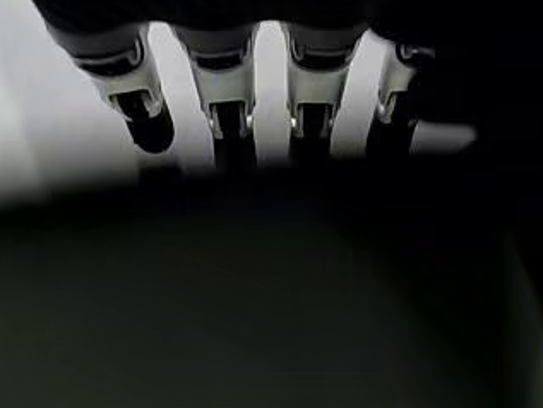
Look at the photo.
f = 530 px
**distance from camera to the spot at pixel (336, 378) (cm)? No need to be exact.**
17 cm

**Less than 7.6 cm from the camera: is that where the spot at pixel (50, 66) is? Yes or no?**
No

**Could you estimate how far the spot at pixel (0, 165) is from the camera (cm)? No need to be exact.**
18 cm

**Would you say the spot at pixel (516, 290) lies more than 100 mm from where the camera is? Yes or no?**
Yes

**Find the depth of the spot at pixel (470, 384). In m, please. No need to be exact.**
0.12 m

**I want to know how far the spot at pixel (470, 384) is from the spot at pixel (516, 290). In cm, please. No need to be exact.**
4 cm

